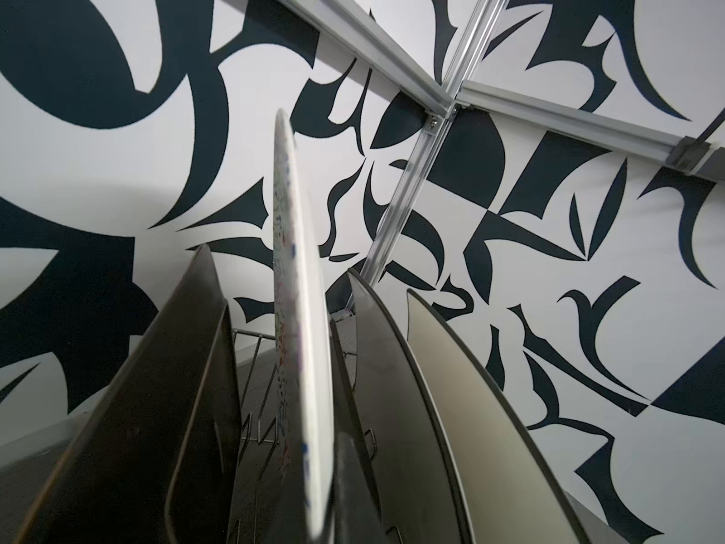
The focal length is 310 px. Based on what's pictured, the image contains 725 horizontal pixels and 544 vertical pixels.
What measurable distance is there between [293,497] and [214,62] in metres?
0.306

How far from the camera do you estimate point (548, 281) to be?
547mm

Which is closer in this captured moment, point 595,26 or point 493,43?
point 595,26

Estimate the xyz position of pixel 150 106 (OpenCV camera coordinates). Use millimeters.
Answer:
(-172, -125, 226)

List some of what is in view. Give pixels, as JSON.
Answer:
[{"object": "round plate", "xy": [298, 330]}]

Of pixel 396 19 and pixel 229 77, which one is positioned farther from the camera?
pixel 396 19

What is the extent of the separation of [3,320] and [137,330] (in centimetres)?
10.9

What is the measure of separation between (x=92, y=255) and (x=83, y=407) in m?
0.171

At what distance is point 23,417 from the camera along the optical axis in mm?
243

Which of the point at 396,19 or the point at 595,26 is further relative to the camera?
the point at 595,26

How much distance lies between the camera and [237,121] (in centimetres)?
29.1

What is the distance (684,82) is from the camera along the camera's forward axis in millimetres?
449

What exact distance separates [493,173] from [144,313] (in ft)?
1.867

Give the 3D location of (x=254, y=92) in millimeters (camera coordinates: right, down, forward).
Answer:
(-109, -167, 292)

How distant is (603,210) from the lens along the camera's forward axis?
50.2 cm

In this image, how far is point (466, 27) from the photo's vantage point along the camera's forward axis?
0.532m

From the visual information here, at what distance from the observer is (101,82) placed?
195 mm

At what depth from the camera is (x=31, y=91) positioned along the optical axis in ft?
0.553
